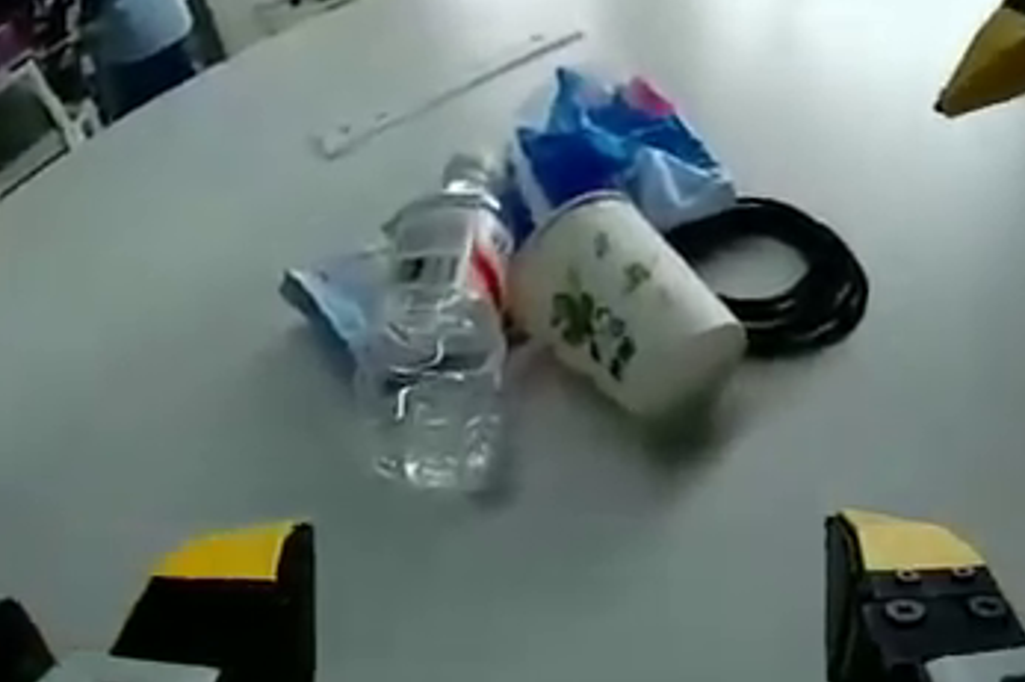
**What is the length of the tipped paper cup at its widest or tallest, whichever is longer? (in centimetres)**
9.7 cm

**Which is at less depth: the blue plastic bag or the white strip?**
The blue plastic bag

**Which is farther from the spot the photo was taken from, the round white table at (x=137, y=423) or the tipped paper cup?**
The round white table

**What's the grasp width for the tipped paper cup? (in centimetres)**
6.3 cm

